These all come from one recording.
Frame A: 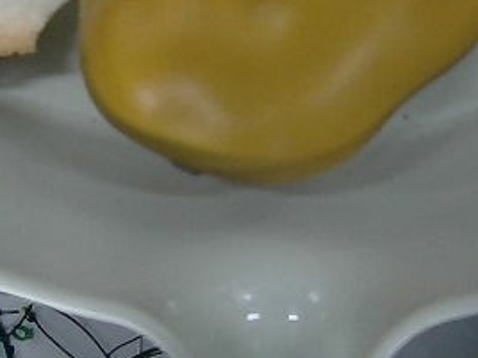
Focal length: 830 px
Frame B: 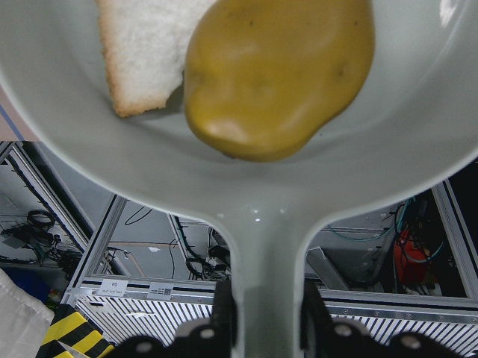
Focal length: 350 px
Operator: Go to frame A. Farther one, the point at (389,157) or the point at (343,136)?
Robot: The point at (389,157).
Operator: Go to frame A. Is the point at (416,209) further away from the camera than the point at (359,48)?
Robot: Yes.
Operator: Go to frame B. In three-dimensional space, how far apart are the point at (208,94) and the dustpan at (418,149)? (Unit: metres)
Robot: ~0.098 meters.
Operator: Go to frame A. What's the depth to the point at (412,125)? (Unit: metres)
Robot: ~0.186 meters.
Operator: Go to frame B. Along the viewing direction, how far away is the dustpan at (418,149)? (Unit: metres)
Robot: ~0.156 meters.
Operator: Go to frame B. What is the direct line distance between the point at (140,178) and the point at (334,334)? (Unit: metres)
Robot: ~0.097 meters.
